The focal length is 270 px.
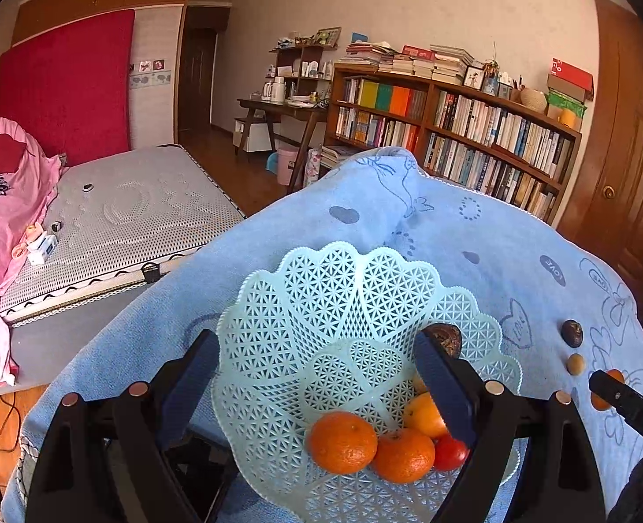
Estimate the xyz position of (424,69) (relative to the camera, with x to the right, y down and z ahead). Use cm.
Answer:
(57.0, -104.7, 113.0)

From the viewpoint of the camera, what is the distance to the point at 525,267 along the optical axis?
13.94 inches

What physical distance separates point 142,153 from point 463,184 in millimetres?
2247

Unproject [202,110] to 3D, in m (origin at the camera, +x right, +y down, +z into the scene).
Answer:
(-2.362, -3.034, 4.437)

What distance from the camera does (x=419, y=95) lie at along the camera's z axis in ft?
4.304

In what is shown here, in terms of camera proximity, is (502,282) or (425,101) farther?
(425,101)

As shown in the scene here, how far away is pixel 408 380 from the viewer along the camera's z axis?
0.196 meters

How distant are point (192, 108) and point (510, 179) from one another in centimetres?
538.2

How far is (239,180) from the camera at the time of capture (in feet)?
7.824

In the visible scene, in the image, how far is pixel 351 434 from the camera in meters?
0.125

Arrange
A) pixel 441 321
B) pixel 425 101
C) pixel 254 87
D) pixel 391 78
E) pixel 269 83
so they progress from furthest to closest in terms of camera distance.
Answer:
1. pixel 254 87
2. pixel 269 83
3. pixel 391 78
4. pixel 425 101
5. pixel 441 321

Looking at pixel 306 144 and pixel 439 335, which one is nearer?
pixel 439 335

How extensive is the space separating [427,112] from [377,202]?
128.9 centimetres

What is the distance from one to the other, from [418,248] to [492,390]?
0.279m

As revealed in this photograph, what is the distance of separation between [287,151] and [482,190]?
1.762 meters

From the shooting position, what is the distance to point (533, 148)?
2.939 feet

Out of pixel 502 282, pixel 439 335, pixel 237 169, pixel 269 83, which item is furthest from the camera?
pixel 237 169

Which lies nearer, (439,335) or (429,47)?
(439,335)

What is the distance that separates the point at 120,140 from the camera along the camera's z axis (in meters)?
2.148

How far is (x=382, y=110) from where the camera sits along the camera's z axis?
5.094 ft

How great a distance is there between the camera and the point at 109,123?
6.366 feet

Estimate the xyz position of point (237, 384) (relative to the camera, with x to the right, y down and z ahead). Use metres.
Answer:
(-0.045, 0.066, 0.131)

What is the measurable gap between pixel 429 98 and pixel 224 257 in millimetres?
1474
